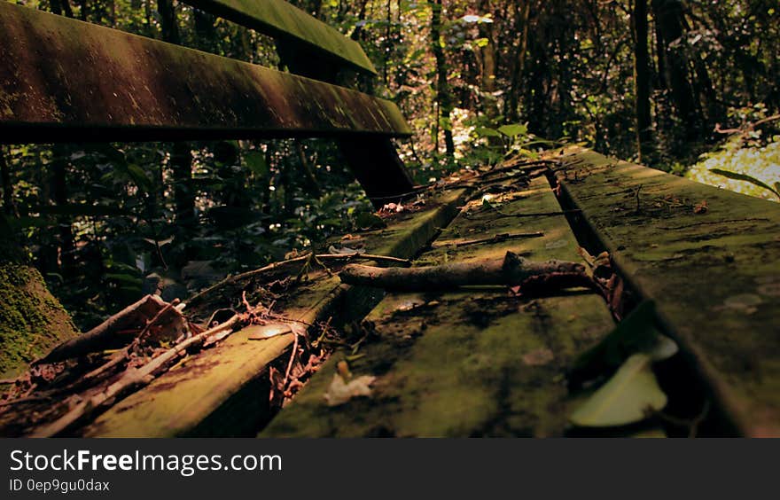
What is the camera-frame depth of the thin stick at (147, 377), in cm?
32.5
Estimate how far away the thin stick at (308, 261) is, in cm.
54.6
